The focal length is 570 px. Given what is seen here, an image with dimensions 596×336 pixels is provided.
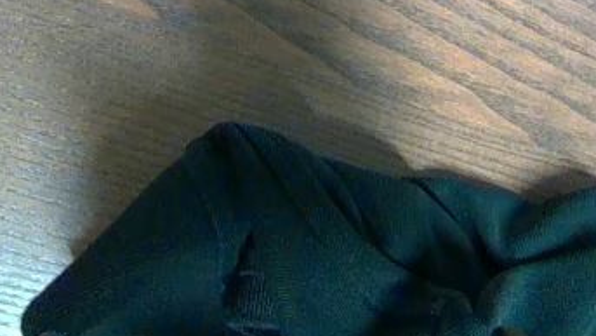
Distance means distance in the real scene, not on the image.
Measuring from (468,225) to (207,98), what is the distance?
0.111 meters

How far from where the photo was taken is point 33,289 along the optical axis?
18.2 cm

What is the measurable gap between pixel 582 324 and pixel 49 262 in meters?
0.199

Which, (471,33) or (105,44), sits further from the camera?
(471,33)

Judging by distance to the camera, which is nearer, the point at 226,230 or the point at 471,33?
the point at 226,230

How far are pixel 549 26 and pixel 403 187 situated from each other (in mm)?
106

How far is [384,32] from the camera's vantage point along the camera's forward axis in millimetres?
227

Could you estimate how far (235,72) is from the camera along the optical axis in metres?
0.208

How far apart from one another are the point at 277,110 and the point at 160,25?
0.053 meters

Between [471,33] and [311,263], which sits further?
[471,33]

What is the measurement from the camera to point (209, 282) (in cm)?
18.1

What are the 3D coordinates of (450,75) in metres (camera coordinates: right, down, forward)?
(0.062, -0.038, 0.234)

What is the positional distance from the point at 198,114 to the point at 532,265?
0.458 ft

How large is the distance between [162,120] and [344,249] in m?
0.078

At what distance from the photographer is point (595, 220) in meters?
0.236

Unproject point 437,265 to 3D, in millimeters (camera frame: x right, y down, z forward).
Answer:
(51, 36, 212)

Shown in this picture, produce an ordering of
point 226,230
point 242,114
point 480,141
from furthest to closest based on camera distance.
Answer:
1. point 480,141
2. point 242,114
3. point 226,230

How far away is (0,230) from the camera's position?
18.0 cm

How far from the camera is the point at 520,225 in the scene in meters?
0.227

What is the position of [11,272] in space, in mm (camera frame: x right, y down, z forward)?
(-94, 34, 180)

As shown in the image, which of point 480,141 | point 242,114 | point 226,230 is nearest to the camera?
point 226,230

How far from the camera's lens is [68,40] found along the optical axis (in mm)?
192

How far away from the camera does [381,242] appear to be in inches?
7.98
